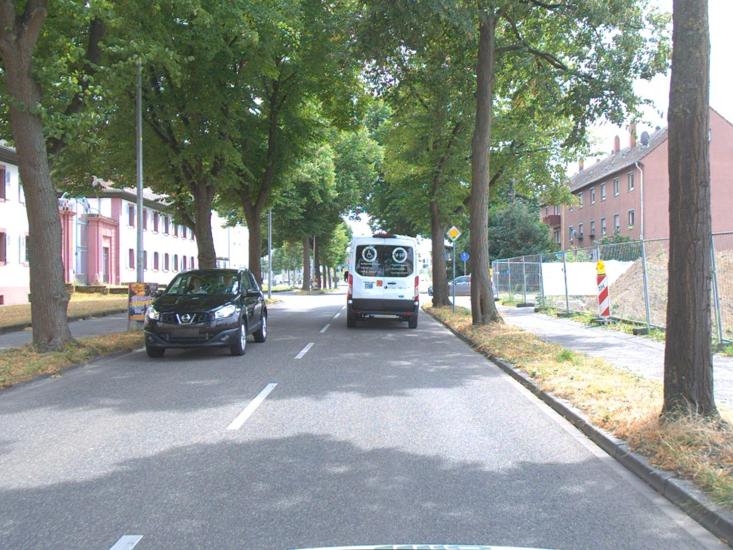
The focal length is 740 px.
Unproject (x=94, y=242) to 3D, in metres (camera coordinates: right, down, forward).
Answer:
(-17.75, -2.01, 49.08)

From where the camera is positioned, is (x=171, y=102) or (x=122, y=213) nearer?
(x=171, y=102)

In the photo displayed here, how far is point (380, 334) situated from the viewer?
18.9 metres

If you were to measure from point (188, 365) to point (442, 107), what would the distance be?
1252 centimetres

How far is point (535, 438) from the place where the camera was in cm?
685

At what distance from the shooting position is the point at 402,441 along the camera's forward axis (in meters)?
6.90

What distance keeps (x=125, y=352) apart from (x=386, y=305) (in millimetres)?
7166

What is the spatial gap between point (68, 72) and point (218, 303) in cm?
454

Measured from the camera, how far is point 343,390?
31.6ft

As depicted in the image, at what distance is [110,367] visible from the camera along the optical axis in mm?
12541

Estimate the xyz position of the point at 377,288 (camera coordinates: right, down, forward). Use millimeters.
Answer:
(285, 325, 19521)

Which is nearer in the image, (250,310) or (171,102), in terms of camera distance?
(250,310)

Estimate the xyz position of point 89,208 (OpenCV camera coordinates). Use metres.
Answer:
(-19.58, -4.45, 53.03)

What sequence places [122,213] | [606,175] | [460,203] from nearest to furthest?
1. [460,203]
2. [122,213]
3. [606,175]

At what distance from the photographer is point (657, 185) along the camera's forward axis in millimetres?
52451

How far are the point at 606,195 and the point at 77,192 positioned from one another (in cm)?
4558

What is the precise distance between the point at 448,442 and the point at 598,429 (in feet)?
4.90

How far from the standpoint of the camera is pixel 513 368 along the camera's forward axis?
11.6m

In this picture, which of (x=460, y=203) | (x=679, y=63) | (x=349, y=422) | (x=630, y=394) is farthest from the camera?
(x=460, y=203)

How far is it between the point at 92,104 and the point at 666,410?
1147cm

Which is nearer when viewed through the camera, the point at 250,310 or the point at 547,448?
the point at 547,448

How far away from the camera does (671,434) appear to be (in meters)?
5.89

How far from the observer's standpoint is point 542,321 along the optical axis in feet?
70.4
